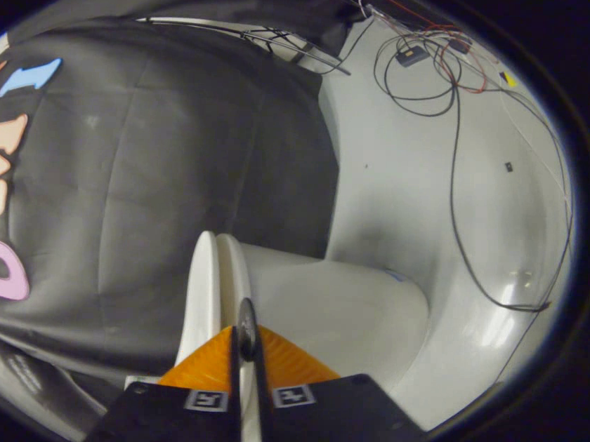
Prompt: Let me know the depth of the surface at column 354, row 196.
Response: 18.4 inches

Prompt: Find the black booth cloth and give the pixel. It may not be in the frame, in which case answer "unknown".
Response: column 154, row 182

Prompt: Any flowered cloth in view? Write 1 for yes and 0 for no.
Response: 0

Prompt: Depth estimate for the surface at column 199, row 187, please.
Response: 19.3 inches

